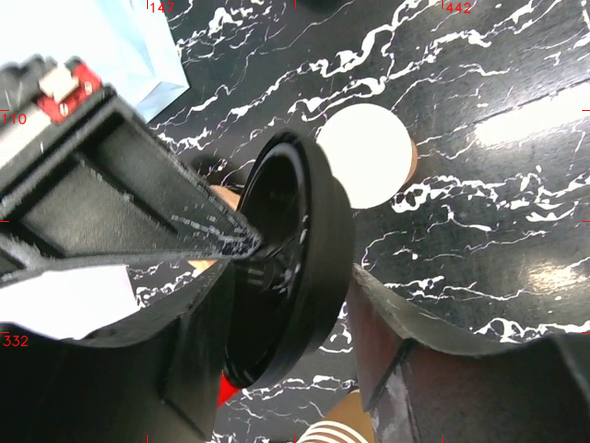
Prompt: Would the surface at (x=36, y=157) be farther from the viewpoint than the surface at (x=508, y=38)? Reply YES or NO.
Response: NO

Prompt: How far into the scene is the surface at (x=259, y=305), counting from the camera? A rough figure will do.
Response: 15 centimetres

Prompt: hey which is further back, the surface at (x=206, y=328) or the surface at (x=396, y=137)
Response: the surface at (x=396, y=137)

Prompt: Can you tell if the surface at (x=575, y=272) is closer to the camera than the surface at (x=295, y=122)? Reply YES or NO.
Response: YES

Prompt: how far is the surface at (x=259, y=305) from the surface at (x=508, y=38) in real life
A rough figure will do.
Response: 34 centimetres

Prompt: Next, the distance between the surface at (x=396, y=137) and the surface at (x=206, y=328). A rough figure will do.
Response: 24 centimetres

